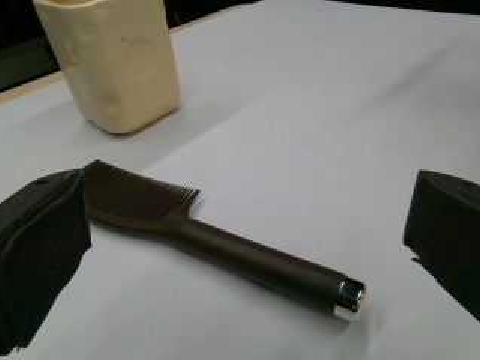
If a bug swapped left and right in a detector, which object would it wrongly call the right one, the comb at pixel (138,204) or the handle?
the comb
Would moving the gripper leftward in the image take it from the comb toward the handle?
no
